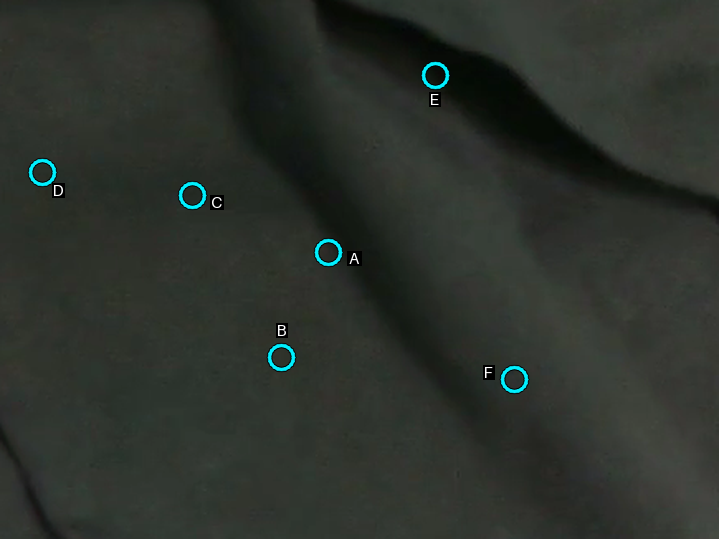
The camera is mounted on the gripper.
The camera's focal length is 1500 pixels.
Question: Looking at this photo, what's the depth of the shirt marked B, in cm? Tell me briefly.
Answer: Approximately 32.9 centimeters.

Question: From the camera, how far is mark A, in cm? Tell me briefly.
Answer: It's 33.6 centimeters away.

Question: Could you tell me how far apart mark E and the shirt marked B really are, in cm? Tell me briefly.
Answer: It comes to 7.2 centimeters.

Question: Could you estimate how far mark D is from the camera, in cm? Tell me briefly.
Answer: It's 33.2 centimeters away.

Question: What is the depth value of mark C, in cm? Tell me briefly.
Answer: Close to 33.6 centimeters.

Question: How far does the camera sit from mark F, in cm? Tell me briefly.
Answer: About 32.6 centimeters from the camera.

